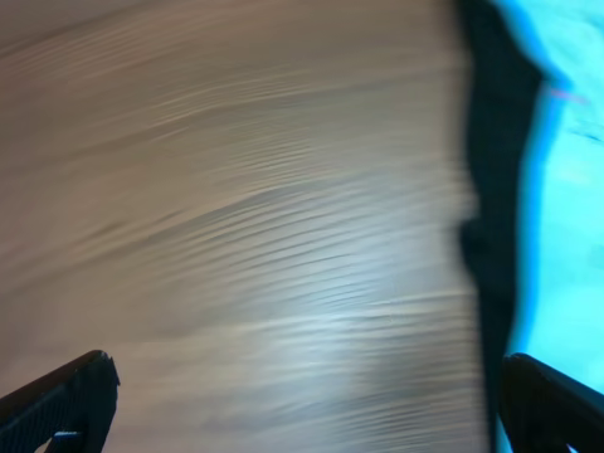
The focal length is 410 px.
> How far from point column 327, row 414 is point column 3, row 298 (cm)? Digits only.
35.2
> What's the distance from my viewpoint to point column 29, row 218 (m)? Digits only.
0.438
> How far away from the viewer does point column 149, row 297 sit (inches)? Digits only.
15.5
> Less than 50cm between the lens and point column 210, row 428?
yes
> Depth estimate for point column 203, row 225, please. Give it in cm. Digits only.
40.0
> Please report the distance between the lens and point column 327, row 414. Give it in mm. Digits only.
343
